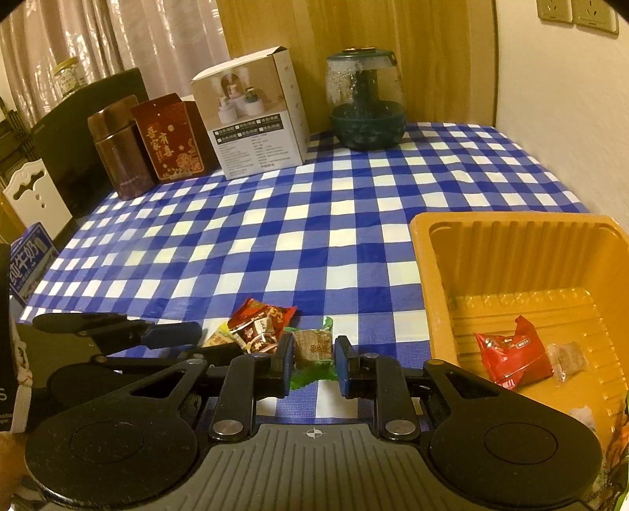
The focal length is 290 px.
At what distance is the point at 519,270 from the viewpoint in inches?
7.67

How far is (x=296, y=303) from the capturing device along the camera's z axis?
24.6 cm

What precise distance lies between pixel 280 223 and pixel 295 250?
5.5cm

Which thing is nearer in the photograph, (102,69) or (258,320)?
(258,320)

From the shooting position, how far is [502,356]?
0.14 metres

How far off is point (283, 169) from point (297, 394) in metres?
0.35

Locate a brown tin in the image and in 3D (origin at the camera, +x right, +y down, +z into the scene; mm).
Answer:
(120, 149), at (-356, -225, 428)

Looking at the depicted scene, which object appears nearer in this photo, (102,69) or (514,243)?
(514,243)

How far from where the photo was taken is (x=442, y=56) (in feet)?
1.28

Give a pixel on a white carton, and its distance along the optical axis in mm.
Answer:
(256,118), 378 mm

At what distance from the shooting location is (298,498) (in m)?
0.04

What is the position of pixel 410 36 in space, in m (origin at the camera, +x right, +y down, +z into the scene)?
(0.173, -0.414, 0.374)

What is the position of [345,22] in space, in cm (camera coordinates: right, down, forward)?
(5.6, -42.4, 36.7)

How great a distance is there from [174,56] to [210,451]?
5.119 feet

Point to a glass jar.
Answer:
[368,102]

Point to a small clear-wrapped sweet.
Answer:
(570, 356)

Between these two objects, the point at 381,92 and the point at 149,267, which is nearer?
the point at 149,267

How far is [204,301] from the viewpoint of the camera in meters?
0.27

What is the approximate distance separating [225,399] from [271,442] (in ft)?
0.06

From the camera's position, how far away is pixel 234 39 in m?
0.39

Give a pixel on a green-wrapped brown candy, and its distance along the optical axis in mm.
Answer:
[313,348], 134 mm

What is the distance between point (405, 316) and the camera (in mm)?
217

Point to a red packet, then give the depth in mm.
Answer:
(511, 356), 140 mm
